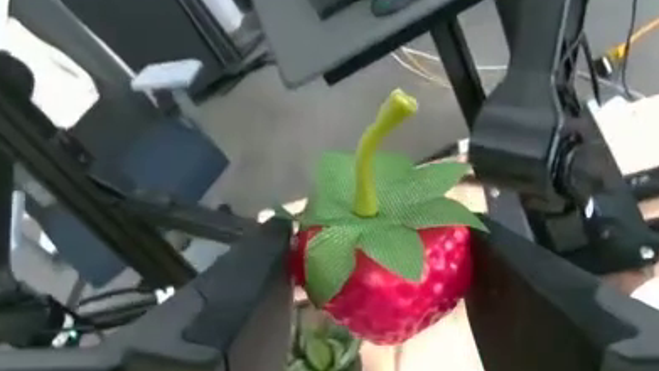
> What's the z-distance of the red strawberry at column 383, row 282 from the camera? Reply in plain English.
From the viewpoint of this photo, the red strawberry at column 383, row 282 is 9.1 cm away.
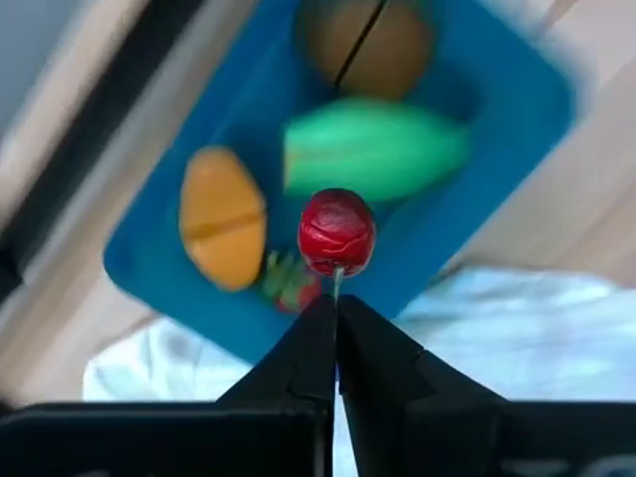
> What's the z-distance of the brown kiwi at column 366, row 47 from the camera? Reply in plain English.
From the viewpoint of this photo, the brown kiwi at column 366, row 47 is 17.9 cm away.
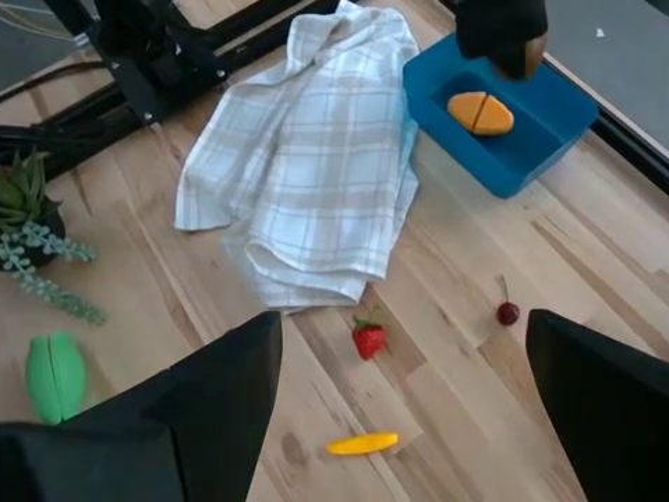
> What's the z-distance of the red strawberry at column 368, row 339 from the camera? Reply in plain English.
From the viewpoint of this photo, the red strawberry at column 368, row 339 is 42.6 cm away.
